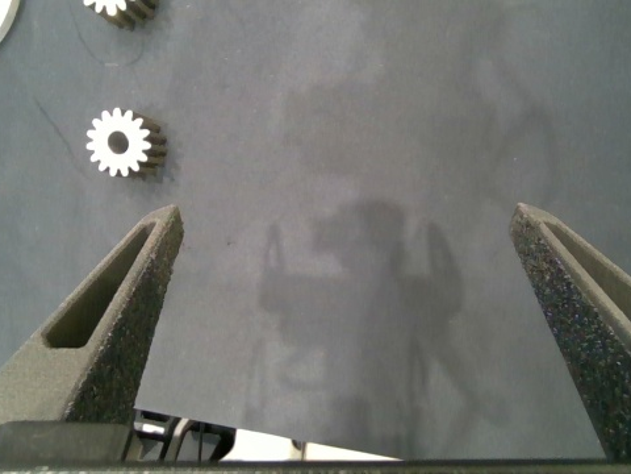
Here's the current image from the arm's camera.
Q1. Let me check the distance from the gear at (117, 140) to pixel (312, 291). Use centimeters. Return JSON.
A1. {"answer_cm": 15.7}

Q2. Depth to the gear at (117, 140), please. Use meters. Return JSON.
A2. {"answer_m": 0.266}

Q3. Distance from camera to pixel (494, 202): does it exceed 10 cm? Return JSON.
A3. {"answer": true}

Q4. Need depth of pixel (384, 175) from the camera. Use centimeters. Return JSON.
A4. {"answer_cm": 27.2}

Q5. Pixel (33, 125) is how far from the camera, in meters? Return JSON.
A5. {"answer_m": 0.289}

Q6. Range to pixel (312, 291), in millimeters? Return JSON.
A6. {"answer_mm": 283}

